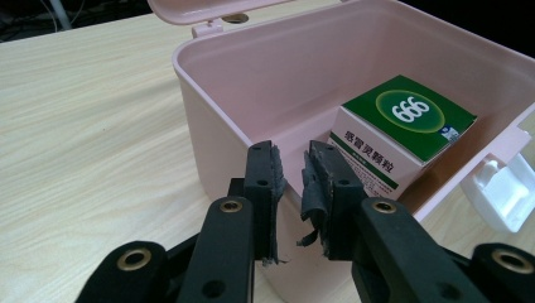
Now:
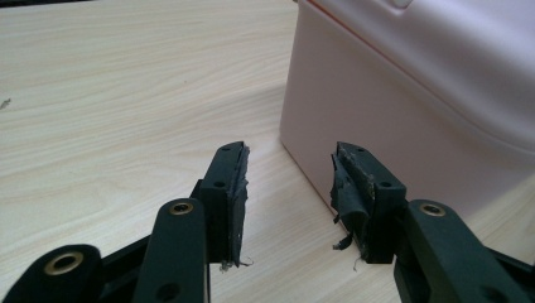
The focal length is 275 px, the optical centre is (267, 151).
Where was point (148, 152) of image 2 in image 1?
[58, 220]
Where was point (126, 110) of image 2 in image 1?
[35, 173]
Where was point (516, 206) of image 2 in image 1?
[435, 218]
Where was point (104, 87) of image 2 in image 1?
[9, 149]
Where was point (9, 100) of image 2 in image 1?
out of view
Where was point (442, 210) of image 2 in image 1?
on the gripper
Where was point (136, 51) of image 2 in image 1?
[49, 99]
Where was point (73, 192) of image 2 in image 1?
out of view
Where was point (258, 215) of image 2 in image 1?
hidden
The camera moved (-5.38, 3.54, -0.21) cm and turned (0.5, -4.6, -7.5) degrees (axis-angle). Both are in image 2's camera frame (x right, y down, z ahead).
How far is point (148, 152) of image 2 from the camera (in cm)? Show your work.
Same point in image 1: (58, 220)
Lens distortion: small
Corrected for the turn = (58, 220) rotated by (-0.5, 4.6, 7.5) degrees = (84, 194)
Parallax in x = 84 - 148 = -64 px
Pixels from centre = 84 - 267 = -183 px
Depth = (focal length × move right - pixels from centre × move ahead) / parallax = (275 × (-5.38) - (-183) × (-0.21)) / (-64) = (-1479.5 - 38.43) / (-64) = -1517.93 / (-64) = 23.7 cm
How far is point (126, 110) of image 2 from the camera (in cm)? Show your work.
Same point in image 1: (35, 173)
Lens distortion: small
Corrected for the turn = (35, 173) rotated by (-0.5, 4.6, 7.5) degrees = (69, 147)
Parallax in x = 69 - 126 = -57 px
Pixels from centre = 69 - 267 = -198 px
Depth = (focal length × move right - pixels from centre × move ahead) / parallax = (275 × (-5.38) - (-198) × (-0.21)) / (-57) = (-1479.5 - 41.58) / (-57) = -1521.08 / (-57) = 26.7 cm
